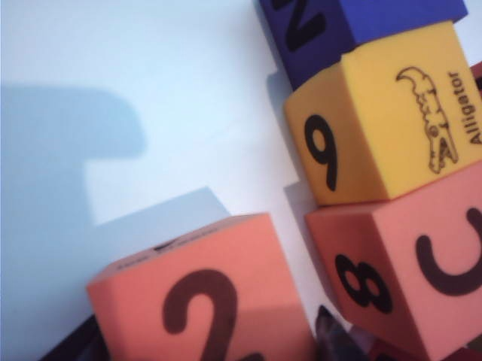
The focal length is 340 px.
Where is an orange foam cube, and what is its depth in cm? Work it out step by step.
Location: (209, 295)
Edge pixels: (108, 348), (292, 281)
Apparent span = √((292 - 108)² + (348 - 281)²) = 196 px
Real span ≈ 4.9 cm
Depth = focal length · real span / apparent span = 340 · 4.9 / 196 = 8.5 cm
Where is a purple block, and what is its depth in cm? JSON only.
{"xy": [313, 31], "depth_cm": 12.8}
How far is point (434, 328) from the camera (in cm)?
10.4
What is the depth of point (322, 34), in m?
0.123
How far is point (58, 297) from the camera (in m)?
0.124
